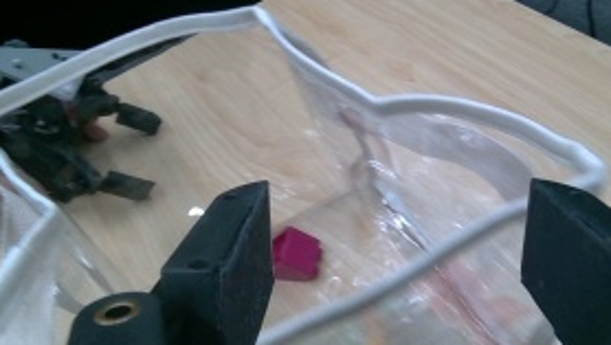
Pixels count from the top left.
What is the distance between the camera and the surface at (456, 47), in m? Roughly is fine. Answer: 0.51
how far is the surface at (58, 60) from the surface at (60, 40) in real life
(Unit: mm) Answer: 1081
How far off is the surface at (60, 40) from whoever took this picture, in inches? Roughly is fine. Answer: 53
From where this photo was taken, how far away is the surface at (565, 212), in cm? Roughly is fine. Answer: 8
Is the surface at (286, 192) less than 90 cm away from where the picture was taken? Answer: Yes
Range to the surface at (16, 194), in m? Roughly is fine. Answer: 0.23
